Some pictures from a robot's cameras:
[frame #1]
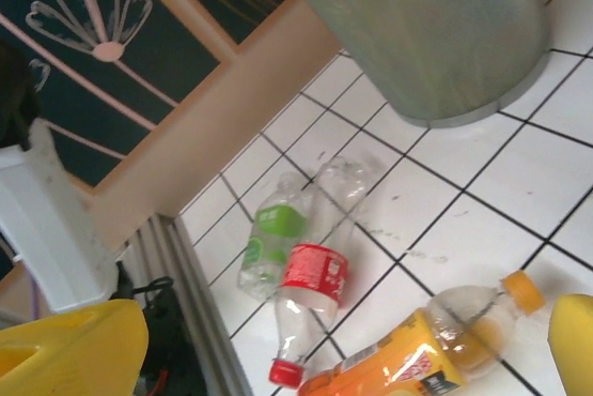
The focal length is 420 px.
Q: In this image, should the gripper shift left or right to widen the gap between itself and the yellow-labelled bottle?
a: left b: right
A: a
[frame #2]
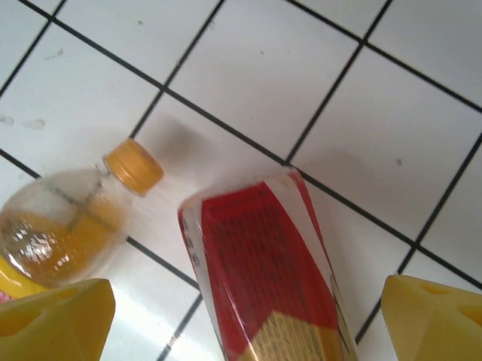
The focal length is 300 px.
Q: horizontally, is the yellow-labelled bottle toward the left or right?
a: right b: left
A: b
